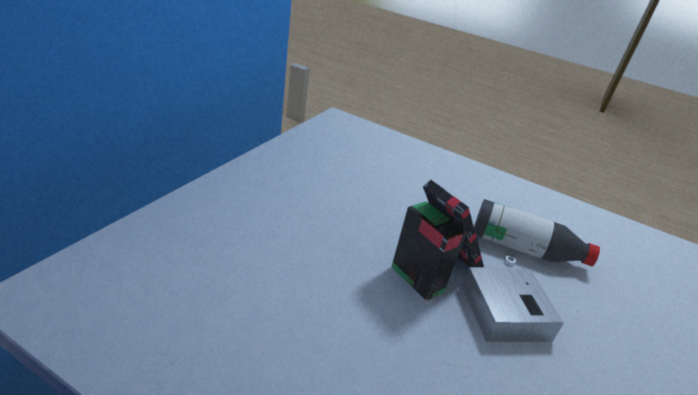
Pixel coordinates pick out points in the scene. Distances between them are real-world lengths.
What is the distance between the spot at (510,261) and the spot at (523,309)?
5 inches
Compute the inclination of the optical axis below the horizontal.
33 deg
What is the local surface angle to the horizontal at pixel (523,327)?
89 deg
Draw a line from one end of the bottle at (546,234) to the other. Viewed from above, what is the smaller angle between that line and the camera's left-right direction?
22 deg
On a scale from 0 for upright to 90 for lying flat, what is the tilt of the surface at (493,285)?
90 deg
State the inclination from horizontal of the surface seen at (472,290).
90 deg
